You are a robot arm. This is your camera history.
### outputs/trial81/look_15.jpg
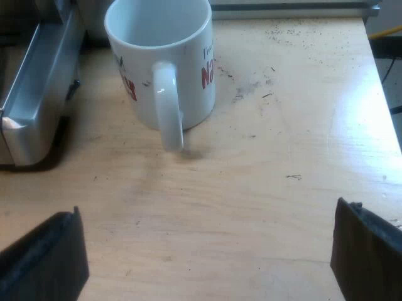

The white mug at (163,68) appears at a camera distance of 10.8 inches.
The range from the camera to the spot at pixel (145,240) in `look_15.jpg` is 11.3 inches.
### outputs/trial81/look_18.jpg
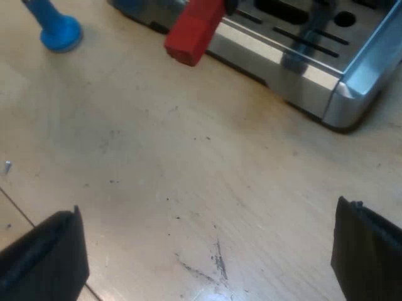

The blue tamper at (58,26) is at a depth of 17.7 inches.
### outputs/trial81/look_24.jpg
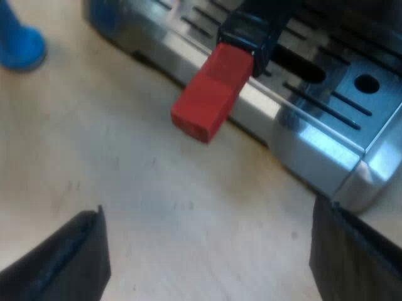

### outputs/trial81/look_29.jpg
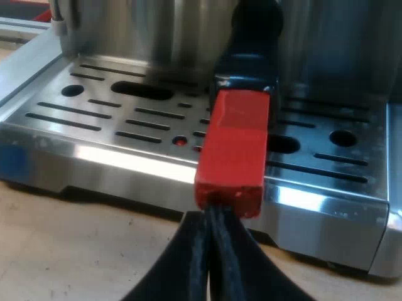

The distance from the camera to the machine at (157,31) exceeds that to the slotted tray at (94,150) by 2.2 inches.
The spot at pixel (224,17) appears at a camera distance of 12.0 inches.
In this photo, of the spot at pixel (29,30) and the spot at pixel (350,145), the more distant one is the spot at pixel (29,30).
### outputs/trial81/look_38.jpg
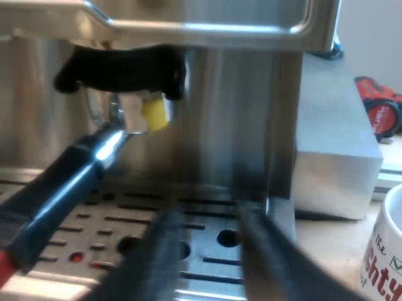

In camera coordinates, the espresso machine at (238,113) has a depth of 12.0 inches.
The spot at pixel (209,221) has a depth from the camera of 12.3 inches.
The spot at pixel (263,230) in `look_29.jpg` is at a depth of 9.8 inches.
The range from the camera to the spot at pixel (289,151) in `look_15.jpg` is 12.8 inches.
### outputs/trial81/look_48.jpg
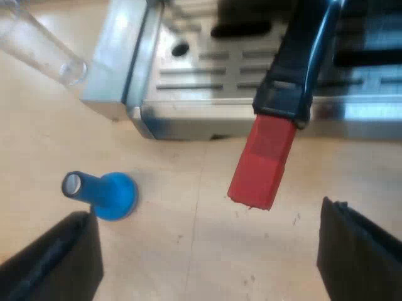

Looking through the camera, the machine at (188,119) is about 13.3 inches away.
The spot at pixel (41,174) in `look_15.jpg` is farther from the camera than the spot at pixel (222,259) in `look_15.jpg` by 2.1 inches.
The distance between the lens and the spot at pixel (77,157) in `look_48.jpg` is 17.5 inches.
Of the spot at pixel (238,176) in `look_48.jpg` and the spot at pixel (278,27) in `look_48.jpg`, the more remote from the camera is the spot at pixel (278,27) in `look_48.jpg`.
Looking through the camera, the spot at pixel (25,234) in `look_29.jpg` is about 11.4 inches away.
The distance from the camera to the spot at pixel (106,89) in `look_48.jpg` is 15.4 inches.
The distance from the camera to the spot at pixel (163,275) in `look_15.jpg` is 10.6 inches.
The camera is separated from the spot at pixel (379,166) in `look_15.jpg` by 12.3 inches.
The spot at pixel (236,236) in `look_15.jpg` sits 11.2 inches from the camera.
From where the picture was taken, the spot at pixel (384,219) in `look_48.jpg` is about 11.8 inches away.
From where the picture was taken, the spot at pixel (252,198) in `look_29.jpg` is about 4.5 inches away.
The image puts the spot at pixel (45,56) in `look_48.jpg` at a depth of 16.5 inches.
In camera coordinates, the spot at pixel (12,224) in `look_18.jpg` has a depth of 15.0 inches.
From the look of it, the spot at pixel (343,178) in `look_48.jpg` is 12.7 inches from the camera.
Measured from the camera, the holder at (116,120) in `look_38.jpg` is 10.3 inches away.
